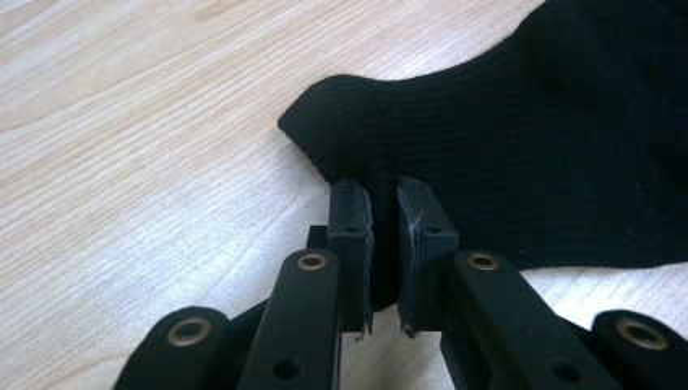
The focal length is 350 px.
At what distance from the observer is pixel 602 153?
10.0 centimetres

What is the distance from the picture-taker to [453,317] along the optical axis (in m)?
0.074

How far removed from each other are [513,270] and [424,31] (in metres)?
0.109

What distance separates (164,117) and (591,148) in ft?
0.474

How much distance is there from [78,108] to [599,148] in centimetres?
18.3

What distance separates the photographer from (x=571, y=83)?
0.111 metres

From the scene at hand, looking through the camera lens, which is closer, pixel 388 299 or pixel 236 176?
pixel 388 299

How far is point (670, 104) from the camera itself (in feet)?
0.355

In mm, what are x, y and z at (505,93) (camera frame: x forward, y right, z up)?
(115, 53, 33)

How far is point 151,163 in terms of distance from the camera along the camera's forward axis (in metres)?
0.127

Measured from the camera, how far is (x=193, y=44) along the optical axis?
14.5 cm

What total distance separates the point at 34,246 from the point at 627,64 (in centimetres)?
20.8

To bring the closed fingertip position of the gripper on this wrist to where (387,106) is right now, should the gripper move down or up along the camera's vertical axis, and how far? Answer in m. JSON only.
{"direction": "up", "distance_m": 0.036}

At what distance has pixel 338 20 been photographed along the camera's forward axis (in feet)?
0.480

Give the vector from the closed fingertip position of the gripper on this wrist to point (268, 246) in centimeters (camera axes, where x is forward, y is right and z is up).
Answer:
(0.1, -3.4, -0.9)

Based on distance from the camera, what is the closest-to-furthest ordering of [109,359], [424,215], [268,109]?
1. [424,215]
2. [109,359]
3. [268,109]

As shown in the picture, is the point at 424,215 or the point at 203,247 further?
the point at 203,247

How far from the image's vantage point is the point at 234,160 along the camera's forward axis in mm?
126

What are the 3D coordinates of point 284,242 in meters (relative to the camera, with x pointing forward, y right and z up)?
(0.114, -0.019, -0.015)

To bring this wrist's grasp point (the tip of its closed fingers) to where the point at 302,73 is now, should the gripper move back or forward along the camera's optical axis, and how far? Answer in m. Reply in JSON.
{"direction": "forward", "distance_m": 0.024}

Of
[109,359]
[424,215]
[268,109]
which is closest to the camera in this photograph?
[424,215]

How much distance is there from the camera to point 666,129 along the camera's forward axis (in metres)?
0.102

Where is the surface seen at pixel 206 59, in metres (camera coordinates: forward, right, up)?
(0.142, -0.056, 0.055)

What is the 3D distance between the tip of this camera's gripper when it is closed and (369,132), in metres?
0.029

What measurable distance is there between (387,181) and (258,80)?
73 millimetres

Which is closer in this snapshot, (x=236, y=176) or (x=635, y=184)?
(x=635, y=184)
